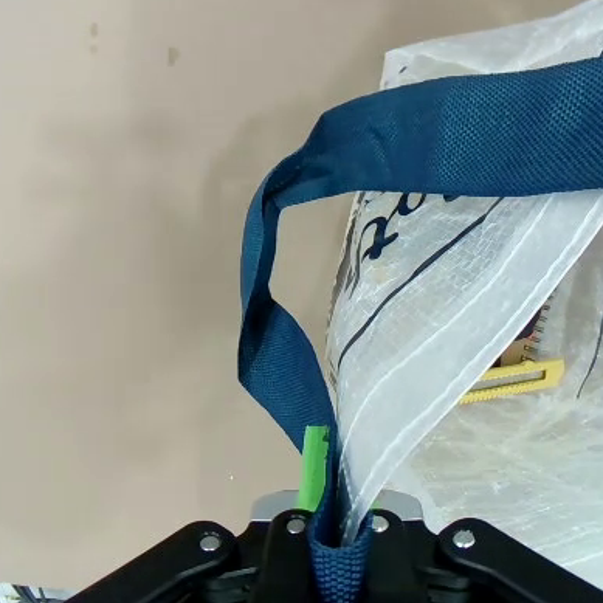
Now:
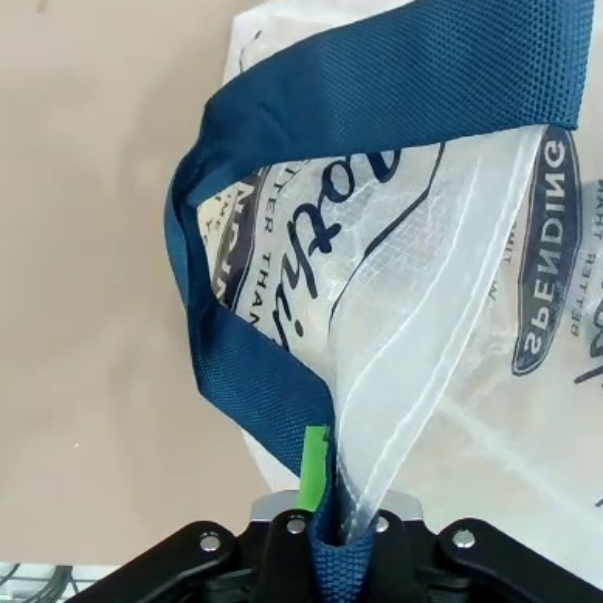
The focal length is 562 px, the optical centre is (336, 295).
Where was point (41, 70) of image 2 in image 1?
[182, 123]
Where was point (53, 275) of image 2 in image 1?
[210, 319]
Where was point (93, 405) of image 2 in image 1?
[252, 441]
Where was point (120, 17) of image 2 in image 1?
[254, 68]
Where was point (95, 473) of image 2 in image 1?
[252, 506]
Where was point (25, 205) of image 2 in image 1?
[178, 254]
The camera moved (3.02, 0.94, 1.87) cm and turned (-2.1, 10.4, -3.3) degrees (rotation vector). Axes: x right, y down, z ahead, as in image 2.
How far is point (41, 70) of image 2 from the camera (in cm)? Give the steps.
In image 1: (182, 123)
Lens distortion: too large to triangulate
Depth ≈ 29.4 cm
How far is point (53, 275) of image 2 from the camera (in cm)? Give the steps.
In image 1: (210, 319)
Lens distortion: too large to triangulate
Depth ≈ 32.5 cm
